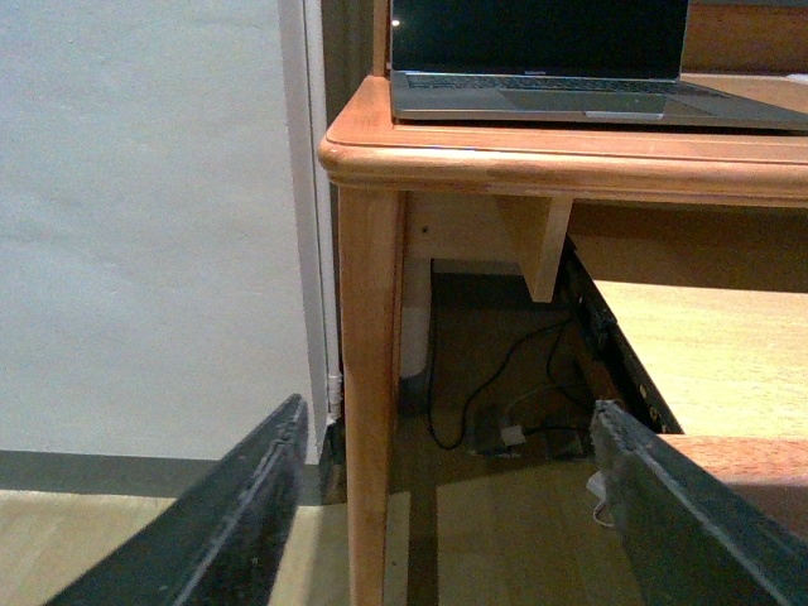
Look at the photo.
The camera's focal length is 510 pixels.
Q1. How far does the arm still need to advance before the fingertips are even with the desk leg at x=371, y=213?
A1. 22.5 cm

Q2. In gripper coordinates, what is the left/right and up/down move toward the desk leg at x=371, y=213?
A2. left by 2.8 cm; down by 3.6 cm

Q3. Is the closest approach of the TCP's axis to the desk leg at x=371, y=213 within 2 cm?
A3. no

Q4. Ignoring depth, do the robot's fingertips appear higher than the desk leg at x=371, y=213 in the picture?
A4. no

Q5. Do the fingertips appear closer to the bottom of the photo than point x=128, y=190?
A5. yes

